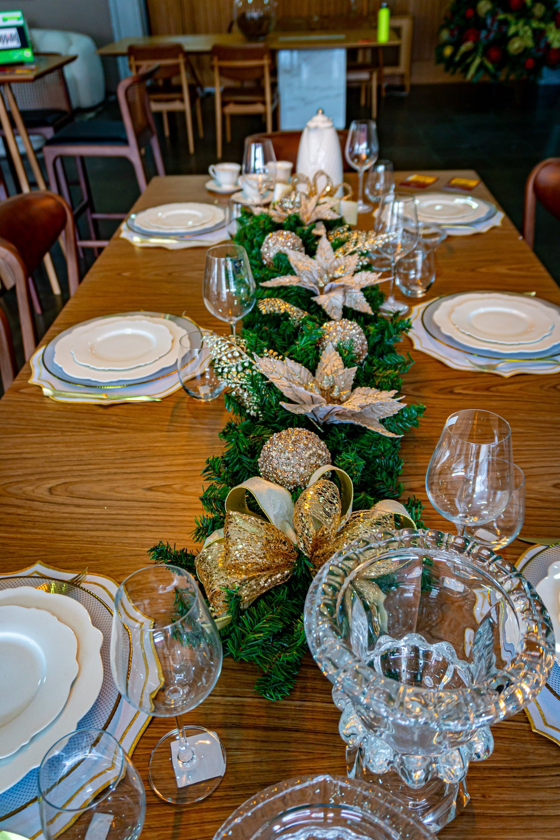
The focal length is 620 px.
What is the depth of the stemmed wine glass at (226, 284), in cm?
102.0
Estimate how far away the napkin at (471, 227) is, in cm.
164.8
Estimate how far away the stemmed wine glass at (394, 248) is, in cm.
126.0
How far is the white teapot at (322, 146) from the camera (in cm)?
162.2
